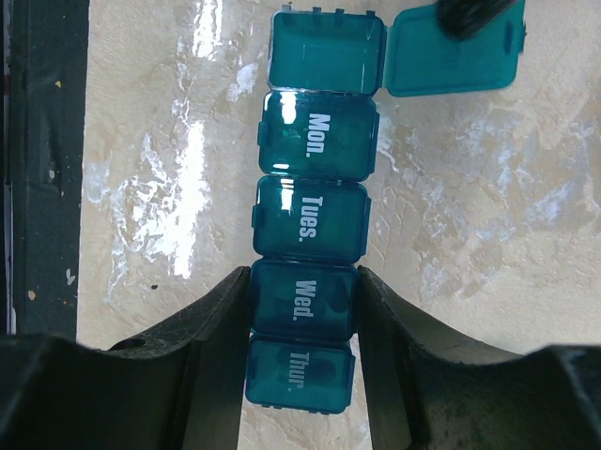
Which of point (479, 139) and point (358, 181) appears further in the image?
point (479, 139)

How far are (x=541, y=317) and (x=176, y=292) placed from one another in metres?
0.202

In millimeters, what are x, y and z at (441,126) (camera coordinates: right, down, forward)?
(67, -52, 184)

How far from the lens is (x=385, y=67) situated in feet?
0.374

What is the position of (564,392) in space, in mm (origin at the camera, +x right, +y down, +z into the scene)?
(25, 16, 35)

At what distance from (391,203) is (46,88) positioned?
183 millimetres

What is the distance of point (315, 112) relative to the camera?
11.7 centimetres

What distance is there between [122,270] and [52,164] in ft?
0.223

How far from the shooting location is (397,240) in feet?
0.634

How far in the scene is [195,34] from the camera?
169 mm

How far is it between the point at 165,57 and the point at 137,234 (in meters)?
0.086

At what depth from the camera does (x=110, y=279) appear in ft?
0.617

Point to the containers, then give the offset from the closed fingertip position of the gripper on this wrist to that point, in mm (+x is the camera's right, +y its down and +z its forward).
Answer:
[305, 220], offset (1, -21, -27)

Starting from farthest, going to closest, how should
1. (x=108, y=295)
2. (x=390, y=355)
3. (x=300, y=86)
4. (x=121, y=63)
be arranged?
(x=108, y=295) → (x=121, y=63) → (x=300, y=86) → (x=390, y=355)

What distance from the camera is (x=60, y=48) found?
17.9 cm

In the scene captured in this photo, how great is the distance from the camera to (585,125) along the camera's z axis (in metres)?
0.188

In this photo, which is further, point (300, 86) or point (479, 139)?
point (479, 139)

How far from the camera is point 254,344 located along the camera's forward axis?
0.435 feet
